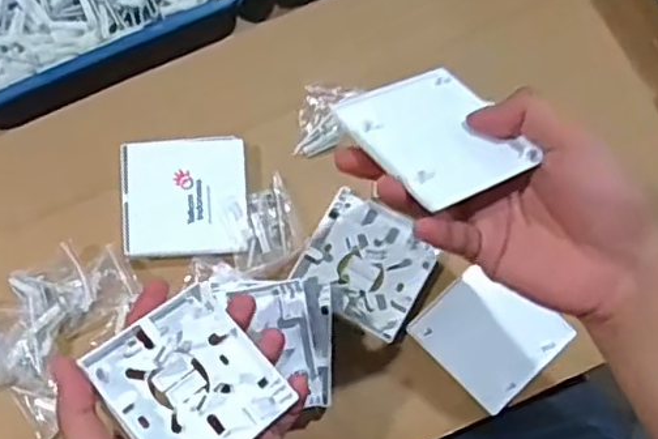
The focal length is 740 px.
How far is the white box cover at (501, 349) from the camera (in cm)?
52.2
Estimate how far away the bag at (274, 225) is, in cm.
54.1
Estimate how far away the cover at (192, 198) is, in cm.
54.0
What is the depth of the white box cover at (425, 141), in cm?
39.5
